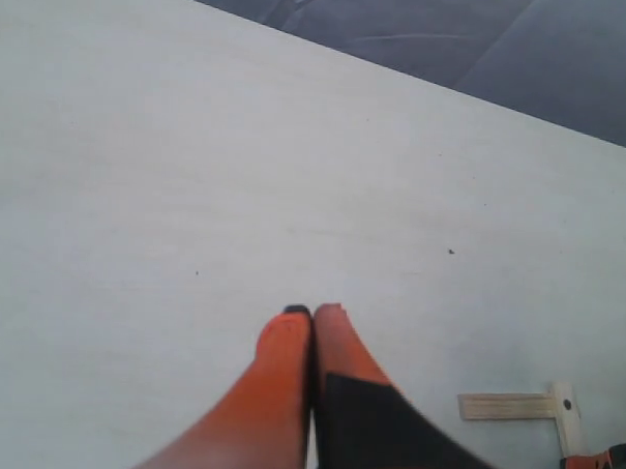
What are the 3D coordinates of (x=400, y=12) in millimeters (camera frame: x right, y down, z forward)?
(110, -277, 627)

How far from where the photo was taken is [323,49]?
19.83 inches

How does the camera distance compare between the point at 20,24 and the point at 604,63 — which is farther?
the point at 604,63

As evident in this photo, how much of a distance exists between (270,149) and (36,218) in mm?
183

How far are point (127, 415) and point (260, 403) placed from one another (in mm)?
270

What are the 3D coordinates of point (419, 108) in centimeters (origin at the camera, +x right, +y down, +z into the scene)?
(11.0, -13.0, 52.1)

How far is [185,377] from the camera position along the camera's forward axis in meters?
0.332

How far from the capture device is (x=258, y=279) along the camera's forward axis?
377 millimetres

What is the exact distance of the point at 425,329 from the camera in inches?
16.29

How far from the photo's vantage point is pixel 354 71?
19.91 inches

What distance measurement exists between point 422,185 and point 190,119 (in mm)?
218

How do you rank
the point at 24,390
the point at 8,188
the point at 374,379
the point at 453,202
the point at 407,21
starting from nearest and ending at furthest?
1. the point at 374,379
2. the point at 24,390
3. the point at 8,188
4. the point at 453,202
5. the point at 407,21

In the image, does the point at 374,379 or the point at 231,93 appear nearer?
the point at 374,379

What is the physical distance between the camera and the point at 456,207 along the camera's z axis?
1.578 ft

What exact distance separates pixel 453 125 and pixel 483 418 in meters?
0.284

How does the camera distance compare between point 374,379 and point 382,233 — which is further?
point 382,233

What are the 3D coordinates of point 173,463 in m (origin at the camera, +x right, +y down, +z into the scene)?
(-0.016, 0.027, 0.062)

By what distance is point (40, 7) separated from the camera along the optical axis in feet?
1.315

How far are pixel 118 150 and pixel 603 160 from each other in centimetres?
53.3

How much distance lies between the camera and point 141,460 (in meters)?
0.307

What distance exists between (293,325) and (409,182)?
38.5cm

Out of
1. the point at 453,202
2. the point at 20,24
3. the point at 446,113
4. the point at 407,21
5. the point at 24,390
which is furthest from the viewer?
the point at 407,21

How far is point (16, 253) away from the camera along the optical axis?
32.4cm
